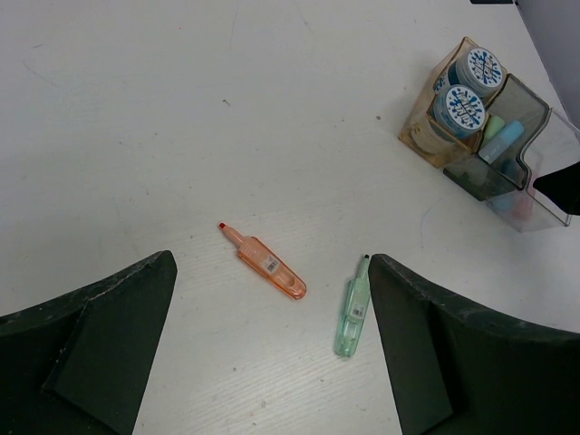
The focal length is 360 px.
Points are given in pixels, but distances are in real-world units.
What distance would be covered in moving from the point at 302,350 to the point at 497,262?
307mm

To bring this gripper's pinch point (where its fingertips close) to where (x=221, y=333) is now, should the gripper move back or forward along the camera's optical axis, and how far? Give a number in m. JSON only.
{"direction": "forward", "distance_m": 0.203}

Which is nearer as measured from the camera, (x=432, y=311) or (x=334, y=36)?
(x=432, y=311)

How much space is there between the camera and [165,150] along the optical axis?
0.378m

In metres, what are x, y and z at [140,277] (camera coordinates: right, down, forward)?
(-0.047, 0.019, 0.116)

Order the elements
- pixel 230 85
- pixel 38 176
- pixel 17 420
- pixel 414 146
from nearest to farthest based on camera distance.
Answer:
1. pixel 17 420
2. pixel 38 176
3. pixel 230 85
4. pixel 414 146

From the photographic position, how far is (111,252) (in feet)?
1.110

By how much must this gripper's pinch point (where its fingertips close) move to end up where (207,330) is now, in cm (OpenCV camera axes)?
(-6.9, 9.1, 20.0)

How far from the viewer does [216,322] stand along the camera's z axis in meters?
0.354

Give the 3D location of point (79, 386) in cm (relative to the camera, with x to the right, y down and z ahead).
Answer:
(-4.8, 3.9, 8.3)

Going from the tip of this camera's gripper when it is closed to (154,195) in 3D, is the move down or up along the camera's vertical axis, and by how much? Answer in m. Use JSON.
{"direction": "up", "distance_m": 0.043}

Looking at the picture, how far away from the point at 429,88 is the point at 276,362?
0.404 metres

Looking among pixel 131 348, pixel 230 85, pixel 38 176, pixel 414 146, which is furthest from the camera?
pixel 414 146

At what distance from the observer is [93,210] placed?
0.342 meters

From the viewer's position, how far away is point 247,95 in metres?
0.424

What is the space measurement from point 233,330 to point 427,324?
0.293 meters

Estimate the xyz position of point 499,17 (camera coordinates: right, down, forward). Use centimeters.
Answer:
(38.1, -35.7, 61.9)

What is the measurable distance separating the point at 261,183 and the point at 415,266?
217 millimetres

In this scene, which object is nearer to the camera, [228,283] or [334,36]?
[228,283]

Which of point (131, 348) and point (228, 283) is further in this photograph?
point (228, 283)

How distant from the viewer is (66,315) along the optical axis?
81 millimetres

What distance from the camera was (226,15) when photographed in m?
0.442

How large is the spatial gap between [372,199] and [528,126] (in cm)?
26.9

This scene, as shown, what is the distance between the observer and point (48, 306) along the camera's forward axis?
0.088 metres

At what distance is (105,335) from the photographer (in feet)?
0.310

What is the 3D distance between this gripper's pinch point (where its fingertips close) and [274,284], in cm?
23.0

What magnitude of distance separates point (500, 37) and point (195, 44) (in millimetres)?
526
